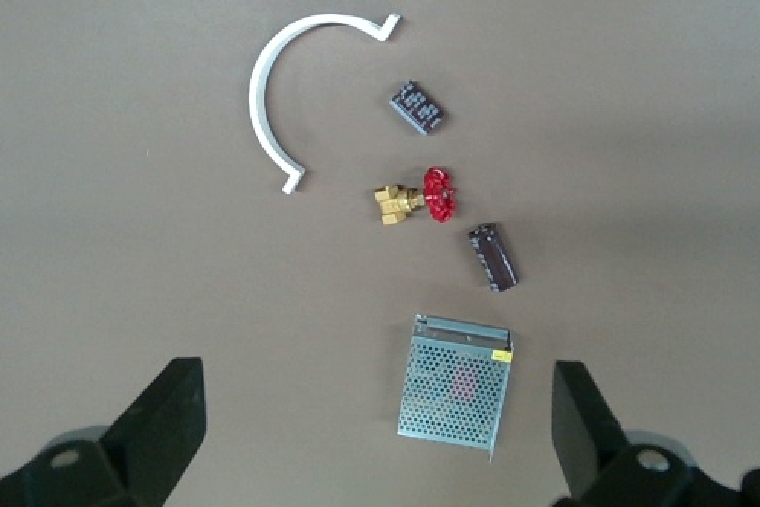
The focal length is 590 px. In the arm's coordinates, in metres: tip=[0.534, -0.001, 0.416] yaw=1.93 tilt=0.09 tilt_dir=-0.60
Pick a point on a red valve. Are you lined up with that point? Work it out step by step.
Red valve: at (438, 194)
Where the gripper would land: (435, 178)
Error right in the image ≈ 0.003 m
Error up in the image ≈ -0.014 m
Image right, in the arm's axes = (cos(yaw), sin(yaw)) = (cos(1.93), sin(1.93)) = (-0.352, 0.936)
Image up, in the arm's axes = (-sin(yaw), cos(yaw)) = (-0.936, -0.352)
Move = error right × image right + error up × image up = 0.003 × (-0.352, 0.936) + (-0.014) × (-0.936, -0.352) = (0.012, 0.008) m
Target = tip + move = (0.534, -0.001) + (0.012, 0.008) = (0.546, 0.007) m
Distance to move = √(0.012² + 0.008²) = 0.014 m
Lined up (within 0.02 m)? 0.014 < 0.02, so yes
